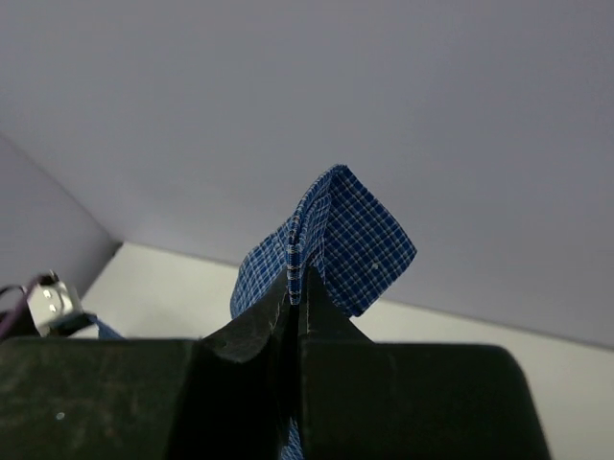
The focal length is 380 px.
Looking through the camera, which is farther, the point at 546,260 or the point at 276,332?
the point at 546,260

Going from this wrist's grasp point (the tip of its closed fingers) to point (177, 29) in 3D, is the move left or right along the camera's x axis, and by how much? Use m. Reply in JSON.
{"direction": "left", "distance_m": 0.120}

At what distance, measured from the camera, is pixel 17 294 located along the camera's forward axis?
2.458ft

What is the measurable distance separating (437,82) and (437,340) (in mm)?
391

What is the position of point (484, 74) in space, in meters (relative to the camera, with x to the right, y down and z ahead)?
(0.120, -0.109, 0.265)

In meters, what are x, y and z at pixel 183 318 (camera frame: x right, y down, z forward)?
(-0.246, 0.171, 0.699)

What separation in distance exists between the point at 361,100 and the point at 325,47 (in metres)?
0.053

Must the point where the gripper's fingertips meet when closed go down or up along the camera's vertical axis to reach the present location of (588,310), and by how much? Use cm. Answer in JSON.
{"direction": "down", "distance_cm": 7.8}

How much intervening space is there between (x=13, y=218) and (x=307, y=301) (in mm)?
856

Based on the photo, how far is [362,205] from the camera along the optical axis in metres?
0.169

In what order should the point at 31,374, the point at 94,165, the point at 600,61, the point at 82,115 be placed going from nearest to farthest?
the point at 31,374
the point at 600,61
the point at 82,115
the point at 94,165

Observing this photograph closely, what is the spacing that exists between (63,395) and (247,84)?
0.366 meters

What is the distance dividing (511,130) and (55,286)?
1.696 ft

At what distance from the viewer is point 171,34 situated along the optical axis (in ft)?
1.141

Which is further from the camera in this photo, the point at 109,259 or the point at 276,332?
the point at 109,259

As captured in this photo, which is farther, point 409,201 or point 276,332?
point 409,201

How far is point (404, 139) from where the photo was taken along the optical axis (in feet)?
1.120

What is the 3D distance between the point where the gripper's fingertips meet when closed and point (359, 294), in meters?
0.036

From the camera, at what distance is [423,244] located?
461 millimetres

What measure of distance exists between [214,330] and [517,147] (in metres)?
0.557

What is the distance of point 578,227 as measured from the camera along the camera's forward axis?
34.6cm

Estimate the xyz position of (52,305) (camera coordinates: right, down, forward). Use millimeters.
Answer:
(-312, 93, 441)

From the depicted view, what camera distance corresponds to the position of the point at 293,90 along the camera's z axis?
345 millimetres

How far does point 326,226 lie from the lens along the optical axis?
16.4cm

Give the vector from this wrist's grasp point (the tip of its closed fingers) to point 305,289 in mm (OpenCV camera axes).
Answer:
(3, 0, -34)

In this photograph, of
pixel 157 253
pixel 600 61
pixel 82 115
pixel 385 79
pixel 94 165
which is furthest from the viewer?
pixel 157 253

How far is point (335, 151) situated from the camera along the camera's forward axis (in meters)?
0.389
